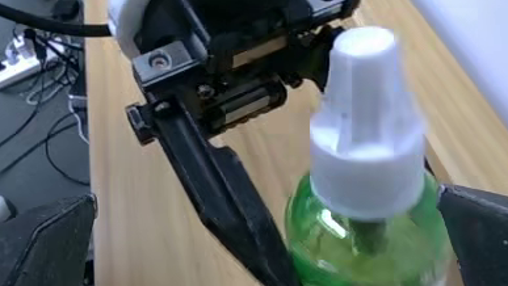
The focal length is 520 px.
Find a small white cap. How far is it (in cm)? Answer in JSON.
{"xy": [366, 125], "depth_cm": 11.3}
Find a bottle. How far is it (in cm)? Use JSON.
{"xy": [366, 232], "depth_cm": 13.3}
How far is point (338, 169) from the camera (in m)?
0.123
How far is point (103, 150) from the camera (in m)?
0.388
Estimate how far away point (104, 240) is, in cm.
33.8
